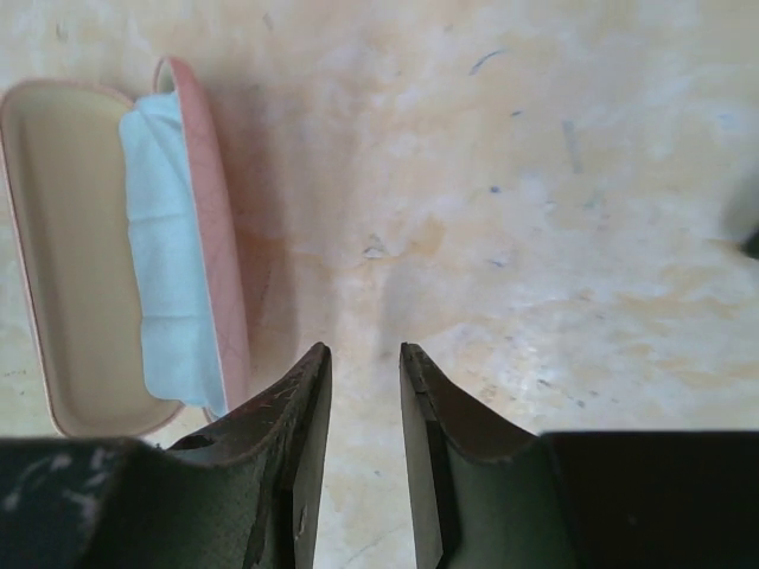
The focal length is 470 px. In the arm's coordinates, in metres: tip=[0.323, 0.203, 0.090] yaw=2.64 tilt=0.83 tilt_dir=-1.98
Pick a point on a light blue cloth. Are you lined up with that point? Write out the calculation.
Light blue cloth: pixel (180, 352)
Going straight down, the gripper lands at: (386, 322)
Offset right in the image ~ -0.098 m
Offset up in the image ~ -0.015 m
Image right, in the arm's axes = (cos(yaw), sin(yaw)) = (cos(2.64), sin(2.64)) = (-0.877, 0.481)
Image up, in the arm's axes = (-sin(yaw), cos(yaw)) = (-0.481, -0.877)
Move = offset right * image right + offset up * image up = -0.098 * (-0.877, 0.481) + (-0.015) * (-0.481, -0.877) = (0.093, -0.034) m
Target = tip + move = (0.323, 0.203) + (0.093, -0.034) = (0.416, 0.169) m
Length of the move = sqrt(0.093**2 + (-0.034)**2) = 0.099 m
Lined up (within 0.02 m)? 0.099 >= 0.02, so no
